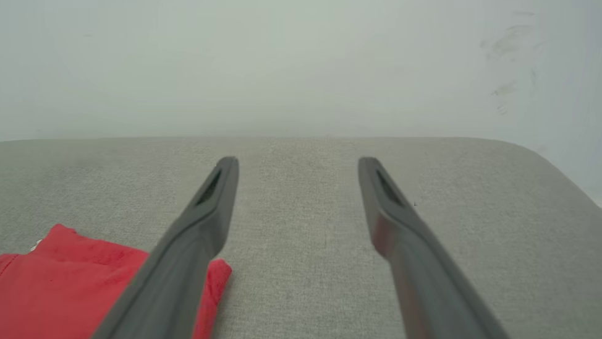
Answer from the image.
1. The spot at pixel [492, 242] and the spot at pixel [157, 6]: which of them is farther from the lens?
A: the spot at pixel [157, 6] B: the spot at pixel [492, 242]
A
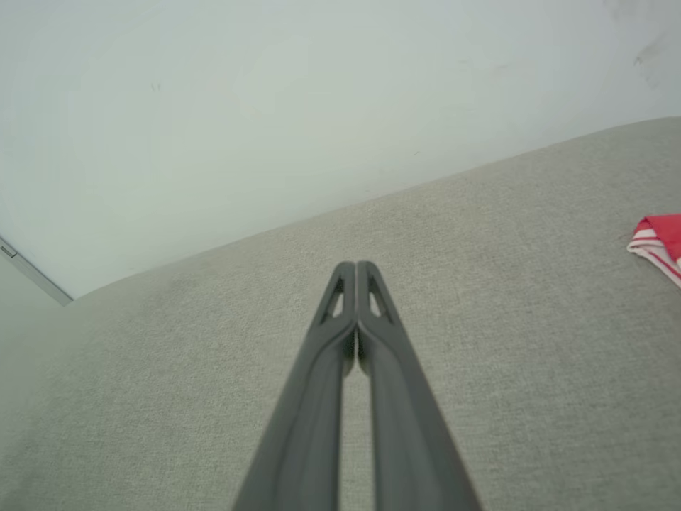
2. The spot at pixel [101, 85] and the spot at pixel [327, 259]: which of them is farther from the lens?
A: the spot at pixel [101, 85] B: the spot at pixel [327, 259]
A
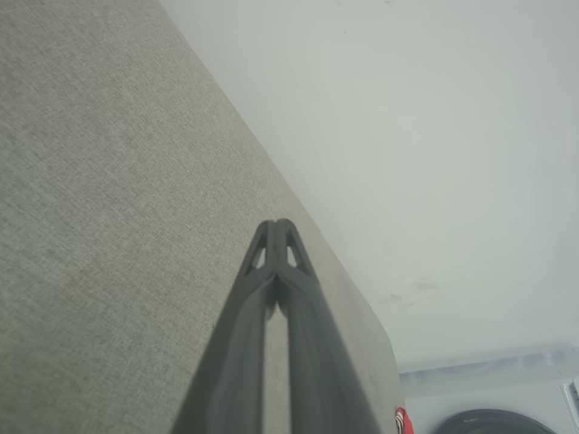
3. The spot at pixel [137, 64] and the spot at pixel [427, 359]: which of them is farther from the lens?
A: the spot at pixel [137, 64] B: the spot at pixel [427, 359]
B
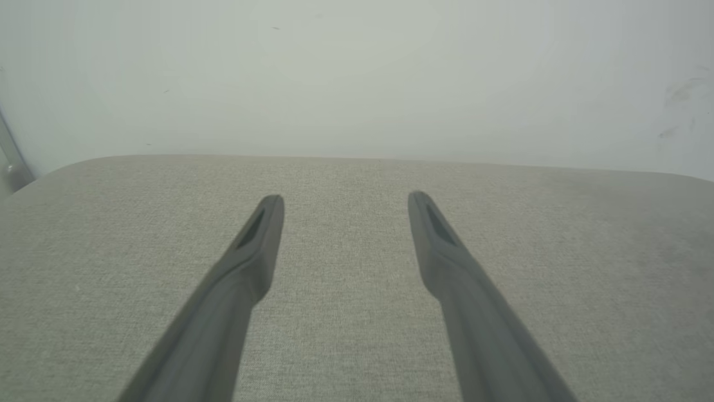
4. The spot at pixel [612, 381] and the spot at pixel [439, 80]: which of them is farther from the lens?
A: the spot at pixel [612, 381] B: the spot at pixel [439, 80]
B
